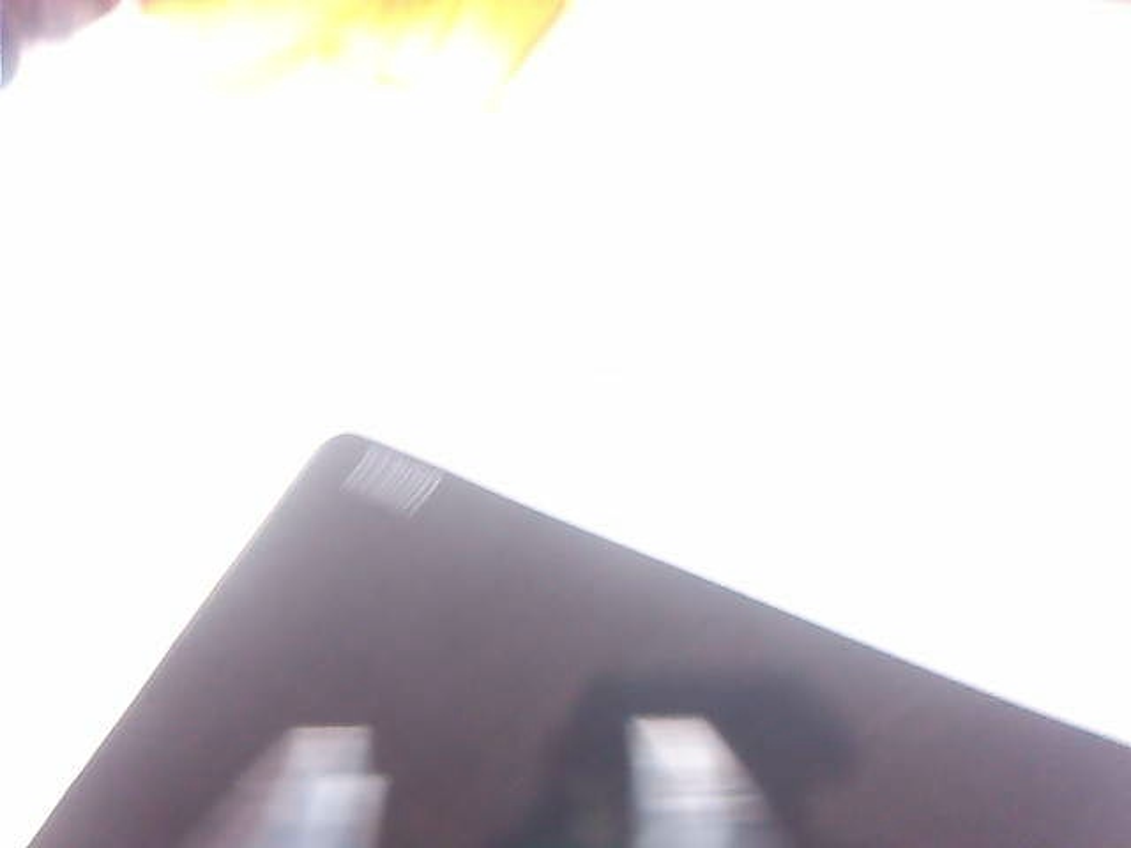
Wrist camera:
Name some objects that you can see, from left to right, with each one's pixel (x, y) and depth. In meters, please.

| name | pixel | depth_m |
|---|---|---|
| black laptop | [407, 652] | 0.292 |
| yellow object | [449, 46] | 0.454 |

